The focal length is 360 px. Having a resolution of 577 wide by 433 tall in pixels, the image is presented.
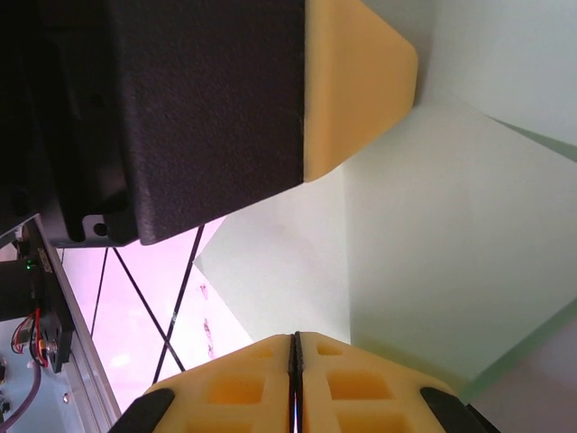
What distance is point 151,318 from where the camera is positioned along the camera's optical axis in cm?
20.7

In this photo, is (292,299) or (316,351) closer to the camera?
(316,351)

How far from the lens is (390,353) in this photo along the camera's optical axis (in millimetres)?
97

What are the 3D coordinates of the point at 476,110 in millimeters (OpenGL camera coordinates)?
(42, 25, -80)

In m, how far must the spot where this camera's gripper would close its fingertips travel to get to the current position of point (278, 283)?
0.038

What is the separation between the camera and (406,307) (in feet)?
0.308

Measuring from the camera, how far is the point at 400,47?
0.076m

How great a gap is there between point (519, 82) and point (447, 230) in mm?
35

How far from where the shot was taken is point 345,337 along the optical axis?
108 mm

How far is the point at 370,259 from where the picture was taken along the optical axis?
10.1 cm

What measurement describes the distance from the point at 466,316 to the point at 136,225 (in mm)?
77

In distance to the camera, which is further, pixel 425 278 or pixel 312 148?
pixel 425 278

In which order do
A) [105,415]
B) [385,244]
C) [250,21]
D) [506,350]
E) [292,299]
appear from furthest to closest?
1. [105,415]
2. [292,299]
3. [385,244]
4. [506,350]
5. [250,21]

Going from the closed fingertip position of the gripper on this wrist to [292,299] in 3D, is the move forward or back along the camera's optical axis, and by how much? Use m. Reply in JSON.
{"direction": "forward", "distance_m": 0.031}

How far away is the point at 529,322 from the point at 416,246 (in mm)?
29

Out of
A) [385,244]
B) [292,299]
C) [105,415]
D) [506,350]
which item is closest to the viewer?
[506,350]

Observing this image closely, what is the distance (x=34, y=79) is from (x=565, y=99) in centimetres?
9.9

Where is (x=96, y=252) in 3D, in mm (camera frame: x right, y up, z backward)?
(-147, -24, -271)

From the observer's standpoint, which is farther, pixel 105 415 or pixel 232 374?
pixel 105 415

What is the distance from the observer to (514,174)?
7.5 centimetres

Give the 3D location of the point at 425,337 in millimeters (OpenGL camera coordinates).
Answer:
(35, -30, -90)

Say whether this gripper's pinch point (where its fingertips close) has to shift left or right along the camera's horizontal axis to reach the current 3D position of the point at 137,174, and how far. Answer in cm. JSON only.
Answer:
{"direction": "left", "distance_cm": 2.9}

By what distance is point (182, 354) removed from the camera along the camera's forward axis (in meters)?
0.181

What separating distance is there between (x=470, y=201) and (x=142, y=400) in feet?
0.257

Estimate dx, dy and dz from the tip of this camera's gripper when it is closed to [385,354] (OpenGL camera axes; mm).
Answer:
(25, -3, -6)

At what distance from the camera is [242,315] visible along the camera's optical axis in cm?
14.4

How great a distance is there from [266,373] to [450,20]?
0.291 feet
